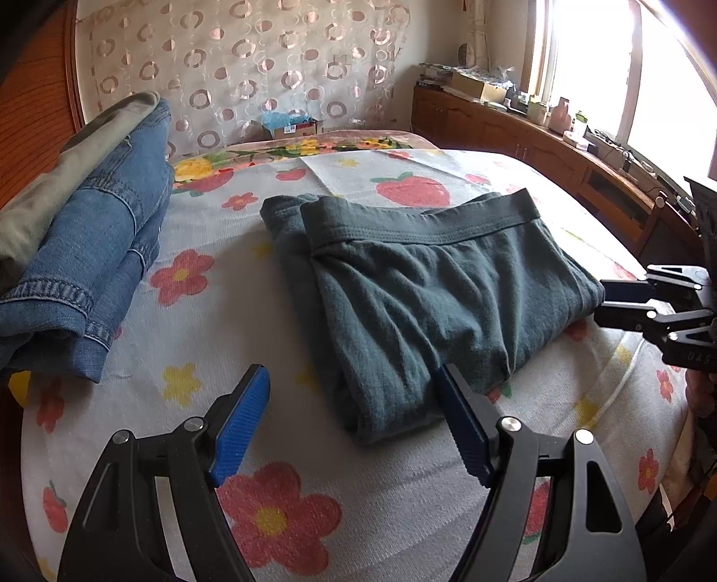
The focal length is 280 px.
the folded teal pants @ (430, 287) depth (from camera) (centimetres): 13.7
depth to the spot at (381, 121) (centimetres): 178.8
